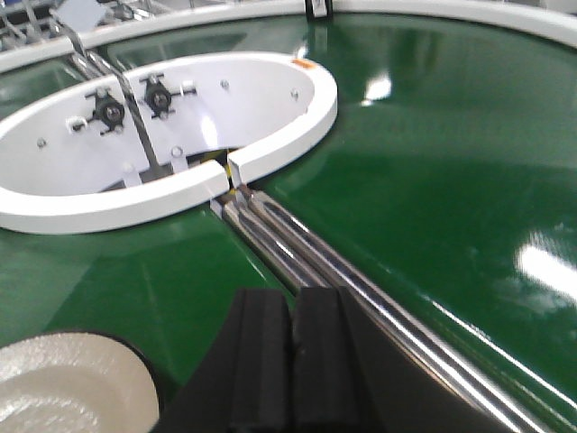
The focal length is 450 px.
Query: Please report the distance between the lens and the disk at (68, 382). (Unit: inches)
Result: 14.1 inches
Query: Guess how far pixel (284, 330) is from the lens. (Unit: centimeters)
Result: 9.9 centimeters
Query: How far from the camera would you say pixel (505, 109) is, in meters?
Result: 0.709 meters
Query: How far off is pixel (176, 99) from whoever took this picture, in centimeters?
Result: 103.4 centimeters
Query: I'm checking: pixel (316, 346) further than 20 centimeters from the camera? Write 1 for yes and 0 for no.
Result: 0
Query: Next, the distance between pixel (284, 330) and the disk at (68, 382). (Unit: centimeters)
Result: 33.5 centimeters
